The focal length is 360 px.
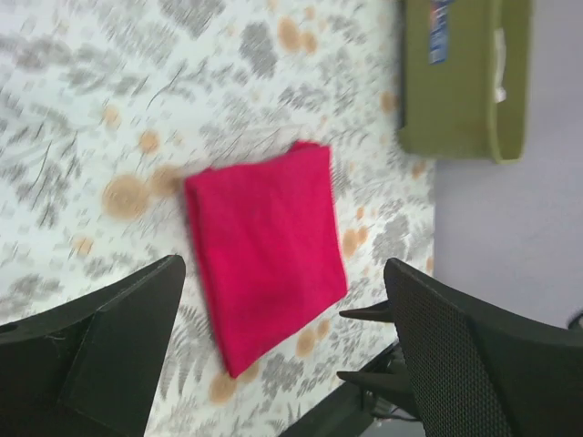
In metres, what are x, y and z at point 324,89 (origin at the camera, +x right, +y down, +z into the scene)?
(0.057, -0.186, 0.502)

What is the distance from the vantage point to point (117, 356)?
94mm

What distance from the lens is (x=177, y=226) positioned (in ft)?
1.136

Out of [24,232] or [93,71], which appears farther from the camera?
[93,71]

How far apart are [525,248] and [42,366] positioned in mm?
895

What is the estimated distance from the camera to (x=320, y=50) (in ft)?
1.604

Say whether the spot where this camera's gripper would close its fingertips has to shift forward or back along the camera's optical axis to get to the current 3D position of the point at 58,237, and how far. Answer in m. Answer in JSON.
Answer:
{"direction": "forward", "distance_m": 0.122}

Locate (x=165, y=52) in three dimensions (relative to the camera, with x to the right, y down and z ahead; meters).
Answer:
(-0.109, -0.155, 0.324)

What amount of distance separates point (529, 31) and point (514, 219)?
37.8 cm

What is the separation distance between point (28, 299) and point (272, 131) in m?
0.297

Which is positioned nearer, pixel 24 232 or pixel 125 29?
pixel 24 232

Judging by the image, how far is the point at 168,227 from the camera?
339 mm

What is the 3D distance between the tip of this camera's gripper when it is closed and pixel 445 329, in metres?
0.073

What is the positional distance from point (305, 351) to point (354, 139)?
333 millimetres

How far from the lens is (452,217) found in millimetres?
842

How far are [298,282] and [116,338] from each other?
35.8cm

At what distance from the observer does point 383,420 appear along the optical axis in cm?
72.3

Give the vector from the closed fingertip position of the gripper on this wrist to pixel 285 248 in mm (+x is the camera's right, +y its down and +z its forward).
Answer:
(3, 13, 277)

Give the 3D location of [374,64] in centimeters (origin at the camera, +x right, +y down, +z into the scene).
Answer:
(15.3, -26.6, 59.8)

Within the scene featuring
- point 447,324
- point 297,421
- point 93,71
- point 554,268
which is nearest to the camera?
point 447,324

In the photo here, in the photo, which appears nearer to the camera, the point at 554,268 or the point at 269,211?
the point at 269,211

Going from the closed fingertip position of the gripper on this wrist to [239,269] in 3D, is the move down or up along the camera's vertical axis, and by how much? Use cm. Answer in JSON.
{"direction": "down", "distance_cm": 3.3}

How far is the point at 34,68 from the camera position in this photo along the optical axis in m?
0.253

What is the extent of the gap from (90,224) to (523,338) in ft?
0.987

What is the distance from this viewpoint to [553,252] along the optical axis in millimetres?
730

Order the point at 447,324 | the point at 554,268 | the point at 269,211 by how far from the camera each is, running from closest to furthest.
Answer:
the point at 447,324 < the point at 269,211 < the point at 554,268

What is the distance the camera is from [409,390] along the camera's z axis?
0.295m
